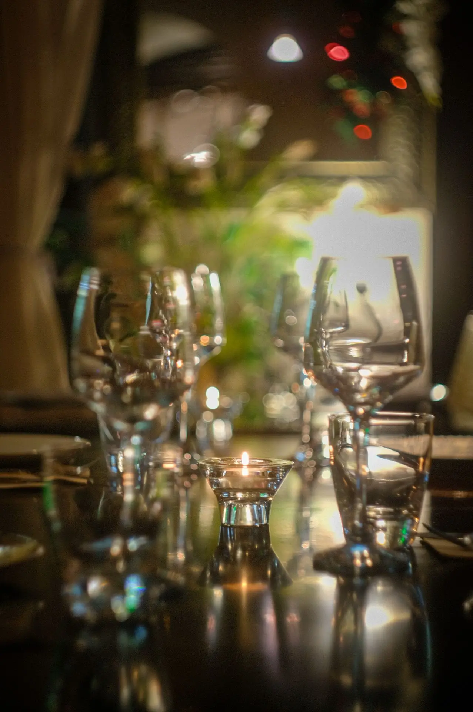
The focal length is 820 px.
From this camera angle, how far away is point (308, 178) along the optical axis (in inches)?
159

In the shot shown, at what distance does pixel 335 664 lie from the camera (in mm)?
416

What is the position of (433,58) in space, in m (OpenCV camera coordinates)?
(0.90, -1.36, 3.77)

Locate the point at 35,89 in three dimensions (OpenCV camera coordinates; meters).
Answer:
(-0.86, -1.14, 3.52)

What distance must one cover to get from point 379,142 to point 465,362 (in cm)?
162

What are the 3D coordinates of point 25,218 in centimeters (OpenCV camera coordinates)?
(-89, -58, 346)

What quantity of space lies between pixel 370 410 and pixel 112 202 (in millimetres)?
3358

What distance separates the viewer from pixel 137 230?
377 cm

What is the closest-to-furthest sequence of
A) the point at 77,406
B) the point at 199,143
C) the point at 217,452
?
1. the point at 217,452
2. the point at 77,406
3. the point at 199,143

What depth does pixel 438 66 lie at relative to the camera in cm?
382

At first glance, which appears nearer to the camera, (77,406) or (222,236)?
(77,406)

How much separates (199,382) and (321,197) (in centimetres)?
148

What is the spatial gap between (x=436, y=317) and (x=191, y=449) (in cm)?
304

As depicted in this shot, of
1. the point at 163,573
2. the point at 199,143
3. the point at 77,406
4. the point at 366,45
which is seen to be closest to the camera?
the point at 163,573

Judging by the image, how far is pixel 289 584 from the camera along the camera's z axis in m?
0.57

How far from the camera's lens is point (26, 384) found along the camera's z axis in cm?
322

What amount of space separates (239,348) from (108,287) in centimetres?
272

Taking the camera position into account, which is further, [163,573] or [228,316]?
[228,316]

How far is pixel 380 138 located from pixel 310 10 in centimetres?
73

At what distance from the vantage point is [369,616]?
0.49 metres

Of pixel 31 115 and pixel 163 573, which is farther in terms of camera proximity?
pixel 31 115

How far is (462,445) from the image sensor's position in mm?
1121

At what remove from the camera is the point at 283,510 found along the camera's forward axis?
2.79ft
